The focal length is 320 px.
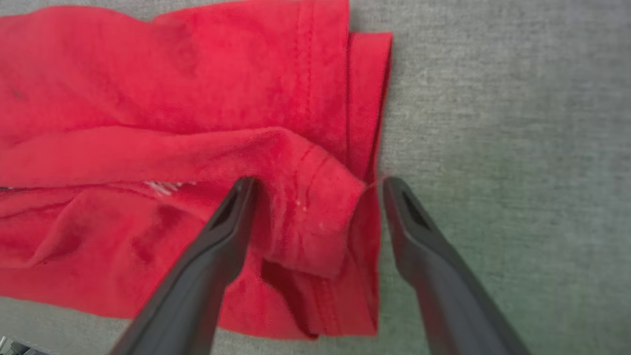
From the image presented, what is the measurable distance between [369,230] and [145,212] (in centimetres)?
9.1

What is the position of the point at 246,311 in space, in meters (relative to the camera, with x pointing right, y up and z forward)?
(-0.027, -0.053, 0.128)

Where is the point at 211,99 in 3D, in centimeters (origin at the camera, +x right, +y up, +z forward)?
(-3.8, 2.9, 11.8)

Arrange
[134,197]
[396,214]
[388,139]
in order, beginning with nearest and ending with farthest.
[396,214], [388,139], [134,197]

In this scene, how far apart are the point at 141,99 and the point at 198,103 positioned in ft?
0.083

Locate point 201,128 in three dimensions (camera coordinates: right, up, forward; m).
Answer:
(-0.044, 0.019, 0.122)

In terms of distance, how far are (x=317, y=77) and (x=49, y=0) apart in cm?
15.0

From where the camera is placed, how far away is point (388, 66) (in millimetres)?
108

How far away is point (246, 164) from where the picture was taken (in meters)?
0.112

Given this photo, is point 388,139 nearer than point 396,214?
No

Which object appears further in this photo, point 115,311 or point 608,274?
point 115,311

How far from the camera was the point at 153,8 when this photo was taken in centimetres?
13.3

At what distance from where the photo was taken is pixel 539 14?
9.8cm

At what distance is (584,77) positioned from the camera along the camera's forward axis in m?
0.095

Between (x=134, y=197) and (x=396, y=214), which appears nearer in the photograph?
(x=396, y=214)

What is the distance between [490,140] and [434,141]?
17mm

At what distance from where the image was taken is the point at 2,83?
0.145m

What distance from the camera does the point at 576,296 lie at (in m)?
0.099

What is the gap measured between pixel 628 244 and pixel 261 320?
0.126 m

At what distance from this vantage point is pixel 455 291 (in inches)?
2.69

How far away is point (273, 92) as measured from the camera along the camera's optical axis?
112 mm

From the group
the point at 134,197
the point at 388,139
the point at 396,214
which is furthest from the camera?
the point at 134,197

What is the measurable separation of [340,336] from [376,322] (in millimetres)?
15
